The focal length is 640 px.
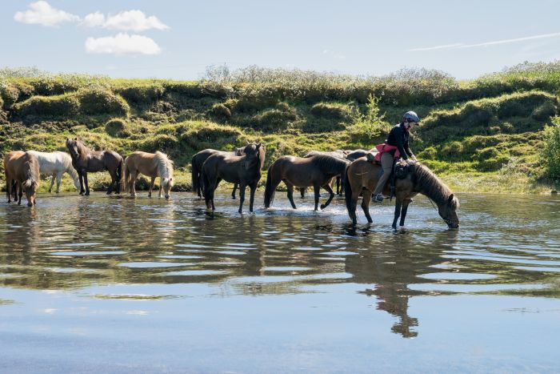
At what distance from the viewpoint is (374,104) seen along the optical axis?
49.1 m

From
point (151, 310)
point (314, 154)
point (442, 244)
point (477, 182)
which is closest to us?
point (151, 310)

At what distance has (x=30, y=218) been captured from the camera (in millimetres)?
16875

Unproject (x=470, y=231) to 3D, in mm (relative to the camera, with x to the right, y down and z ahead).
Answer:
(4285, 1006, 14305)

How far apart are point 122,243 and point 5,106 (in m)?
43.6

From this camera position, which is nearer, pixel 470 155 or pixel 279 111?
pixel 470 155

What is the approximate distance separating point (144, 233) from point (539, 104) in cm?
4335

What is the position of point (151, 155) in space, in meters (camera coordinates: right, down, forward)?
(-5.70, -1.38, 28.27)

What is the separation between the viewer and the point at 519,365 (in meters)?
4.52

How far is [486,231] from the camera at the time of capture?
47.0ft

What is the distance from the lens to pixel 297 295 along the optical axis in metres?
7.05

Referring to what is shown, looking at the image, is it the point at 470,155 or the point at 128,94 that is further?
the point at 128,94

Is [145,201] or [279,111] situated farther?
[279,111]

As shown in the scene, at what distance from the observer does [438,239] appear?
498 inches

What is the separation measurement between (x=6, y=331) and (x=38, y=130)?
45301 millimetres

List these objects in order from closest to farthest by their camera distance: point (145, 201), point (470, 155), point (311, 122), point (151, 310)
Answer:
point (151, 310), point (145, 201), point (470, 155), point (311, 122)

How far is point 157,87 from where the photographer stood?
56.3m

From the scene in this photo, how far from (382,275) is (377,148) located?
300 inches

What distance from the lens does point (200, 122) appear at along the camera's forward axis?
1898 inches

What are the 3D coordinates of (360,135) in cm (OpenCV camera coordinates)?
(581, -370, 4603)

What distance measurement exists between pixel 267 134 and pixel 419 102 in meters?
14.7

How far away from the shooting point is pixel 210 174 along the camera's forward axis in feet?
68.4

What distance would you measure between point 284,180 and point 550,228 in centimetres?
839
